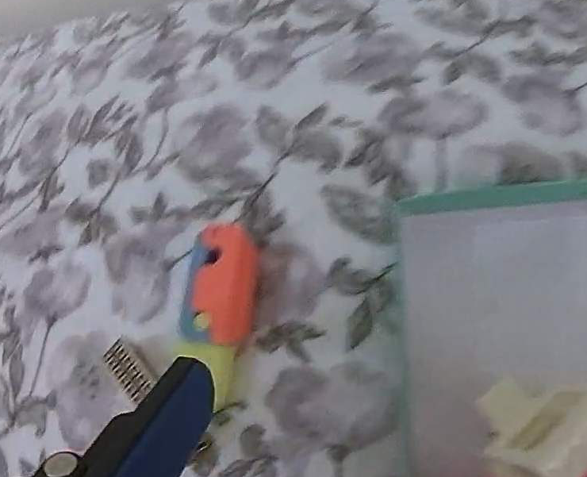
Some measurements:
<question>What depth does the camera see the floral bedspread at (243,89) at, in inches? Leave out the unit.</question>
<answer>14.5</answer>
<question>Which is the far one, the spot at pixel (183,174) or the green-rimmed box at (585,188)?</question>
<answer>spot at pixel (183,174)</answer>
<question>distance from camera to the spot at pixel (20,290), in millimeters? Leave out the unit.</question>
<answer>336</answer>
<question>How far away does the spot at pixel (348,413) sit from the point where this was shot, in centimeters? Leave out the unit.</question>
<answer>23.0</answer>
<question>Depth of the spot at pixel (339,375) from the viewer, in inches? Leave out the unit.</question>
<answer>9.5</answer>
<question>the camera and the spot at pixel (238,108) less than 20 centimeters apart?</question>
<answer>no</answer>
